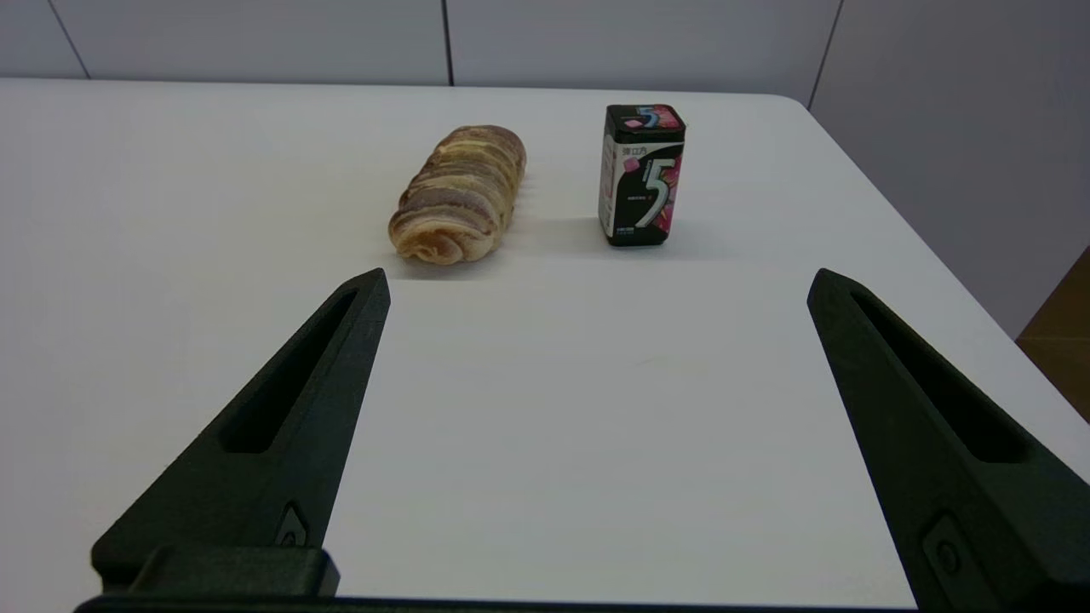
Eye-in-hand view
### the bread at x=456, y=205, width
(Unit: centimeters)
Close to 6.6 centimeters.

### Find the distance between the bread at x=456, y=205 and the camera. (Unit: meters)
Looks like 0.320 meters.

